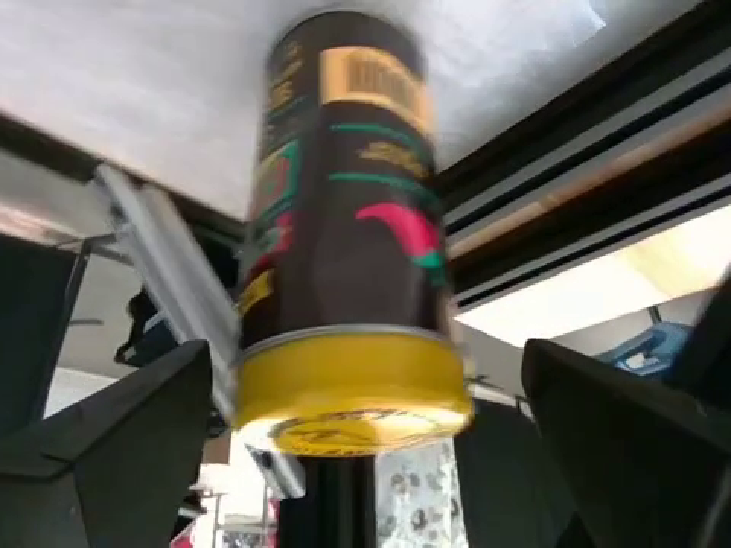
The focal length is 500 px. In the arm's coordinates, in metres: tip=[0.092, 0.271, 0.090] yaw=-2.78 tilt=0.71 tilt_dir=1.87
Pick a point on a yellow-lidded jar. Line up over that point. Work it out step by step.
Yellow-lidded jar: at (340, 229)
Where the gripper would land: (373, 359)
Error right in the image ≈ -0.009 m
Error up in the image ≈ 0.022 m
Image right, in the arm's axes = (cos(yaw), sin(yaw)) = (cos(-2.78), sin(-2.78)) = (-0.935, -0.354)
Image up, in the arm's axes = (-sin(yaw), cos(yaw)) = (0.354, -0.935)
Move = error right × image right + error up × image up = -0.009 × (-0.935, -0.354) + 0.022 × (0.354, -0.935) = (0.016, -0.017) m
Goal = tip + move = (0.092, 0.271) + (0.016, -0.017) = (0.108, 0.254) m
Length of the move = √(0.016² + (-0.017)²) = 0.023 m
Lined up before moving (within 0.02 m)? 0.023 ≥ 0.02, so no
